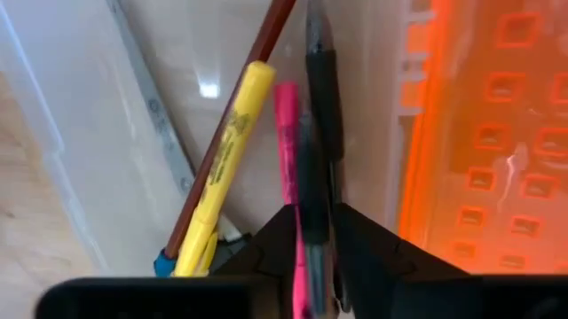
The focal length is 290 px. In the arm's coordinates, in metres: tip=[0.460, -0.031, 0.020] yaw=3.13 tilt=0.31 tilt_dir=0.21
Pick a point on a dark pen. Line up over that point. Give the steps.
Dark pen: pixel (312, 181)
Spot straight below the gripper: (312, 212)
Error right in the image: about 0.002 m
Error up in the image: about 0.017 m
Image right, in the arm's axes = (cos(yaw), sin(yaw)) = (cos(3.13), sin(3.13)) = (-1.000, 0.012)
Image up, in the arm's axes = (-sin(yaw), cos(yaw)) = (-0.012, -1.000)
Move = error right * image right + error up * image up = 0.002 * (-1.000, 0.012) + 0.017 * (-0.012, -1.000) = (-0.002, -0.017) m
Target = tip + move = (0.460, -0.031) + (-0.002, -0.017) = (0.458, -0.048) m
Distance to move = sqrt((-0.002)^2 + (-0.017)^2) = 0.017 m
Lined up to begin with (within 0.02 m)? 0.017 < 0.02, so yes
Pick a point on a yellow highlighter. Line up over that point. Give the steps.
Yellow highlighter: pixel (224, 164)
Spot straight below the gripper: (312, 212)
Error right in the image: about -0.031 m
Error up in the image: about 0.020 m
Image right, in the arm's axes = (cos(yaw), sin(yaw)) = (cos(3.13), sin(3.13)) = (-1.000, 0.012)
Image up, in the arm's axes = (-sin(yaw), cos(yaw)) = (-0.012, -1.000)
Move = error right * image right + error up * image up = -0.031 * (-1.000, 0.012) + 0.020 * (-0.012, -1.000) = (0.031, -0.020) m
Target = tip + move = (0.460, -0.031) + (0.031, -0.020) = (0.491, -0.051) m
Distance to move = sqrt(0.031^2 + (-0.020)^2) = 0.037 m
Lined up to begin with (within 0.02 m)? 0.037 >= 0.02, so no
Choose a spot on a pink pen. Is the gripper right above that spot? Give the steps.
Pink pen: pixel (286, 133)
Spot straight below the gripper: (312, 212)
Error right in the image: about -0.010 m
Error up in the image: about 0.031 m
Image right, in the arm's axes = (cos(yaw), sin(yaw)) = (cos(3.13), sin(3.13)) = (-1.000, 0.012)
Image up, in the arm's axes = (-sin(yaw), cos(yaw)) = (-0.012, -1.000)
Move = error right * image right + error up * image up = -0.010 * (-1.000, 0.012) + 0.031 * (-0.012, -1.000) = (0.010, -0.031) m
Target = tip + move = (0.460, -0.031) + (0.010, -0.031) = (0.470, -0.062) m
Distance to move = sqrt(0.010^2 + (-0.031)^2) = 0.033 m
Lined up (within 0.02 m)? 0.033 >= 0.02, so no
